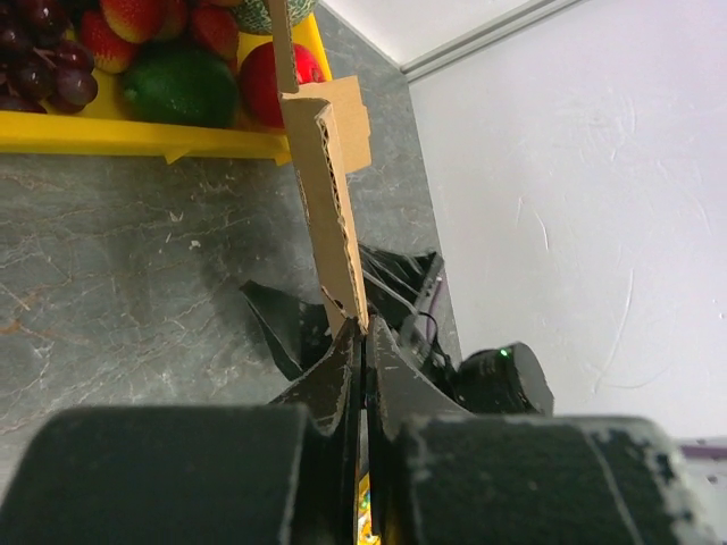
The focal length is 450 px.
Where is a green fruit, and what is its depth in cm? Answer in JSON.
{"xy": [177, 84], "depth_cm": 29.2}
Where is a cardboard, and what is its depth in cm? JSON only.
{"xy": [324, 135], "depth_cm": 14.9}
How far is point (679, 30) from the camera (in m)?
0.639
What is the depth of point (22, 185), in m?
0.253
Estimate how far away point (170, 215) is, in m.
0.331
